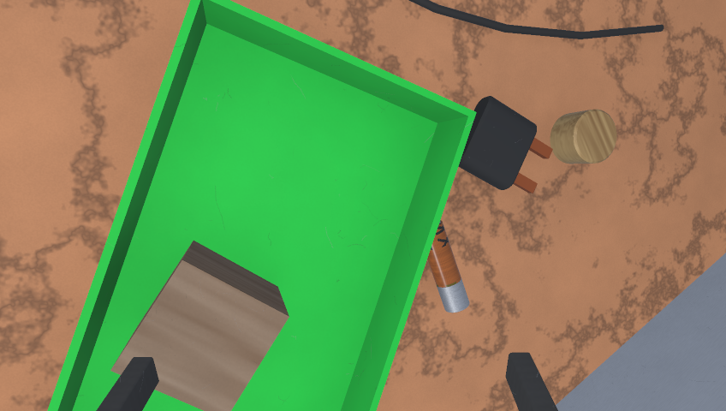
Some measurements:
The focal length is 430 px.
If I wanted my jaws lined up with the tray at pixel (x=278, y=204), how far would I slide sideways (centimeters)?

It comes to 3.4 centimeters left.

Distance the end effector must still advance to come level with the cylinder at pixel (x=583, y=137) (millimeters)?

The cylinder at pixel (x=583, y=137) is 152 millimeters ahead.

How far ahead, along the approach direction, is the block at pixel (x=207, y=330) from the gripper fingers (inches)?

The block at pixel (x=207, y=330) is 1.9 inches ahead.

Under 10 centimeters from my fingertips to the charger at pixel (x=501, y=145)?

no

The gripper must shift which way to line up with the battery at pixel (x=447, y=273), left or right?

I'd say right.

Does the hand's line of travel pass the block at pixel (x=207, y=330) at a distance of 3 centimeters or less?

no

